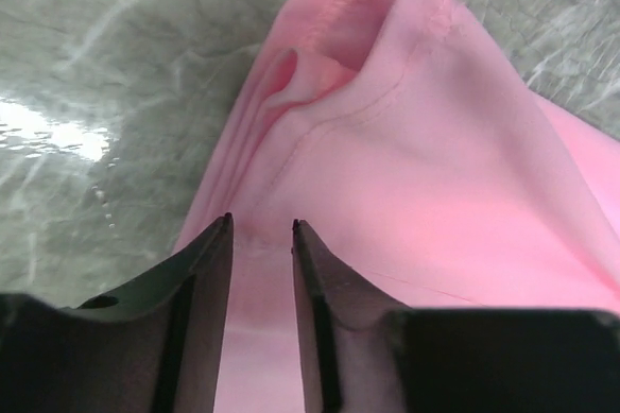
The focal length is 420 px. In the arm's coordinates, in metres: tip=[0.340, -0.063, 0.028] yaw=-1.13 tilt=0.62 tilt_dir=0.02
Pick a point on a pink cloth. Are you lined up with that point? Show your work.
Pink cloth: pixel (384, 126)
Going straight down, the gripper lands at: (253, 211)
Error right in the image: about 0.051 m
Error up in the image: about 0.031 m
Image right, in the arm's axes = (cos(yaw), sin(yaw)) = (cos(-1.13), sin(-1.13)) = (0.427, -0.904)
Image up, in the arm's axes = (-sin(yaw), cos(yaw)) = (0.904, 0.427)
Move = error right * image right + error up * image up = 0.051 * (0.427, -0.904) + 0.031 * (0.904, 0.427) = (0.050, -0.033) m
New position = tip + move = (0.340, -0.063) + (0.050, -0.033) = (0.390, -0.096) m
Length of the move = sqrt(0.050^2 + (-0.033)^2) = 0.060 m
Lined up (within 0.02 m)? 0.060 >= 0.02, so no
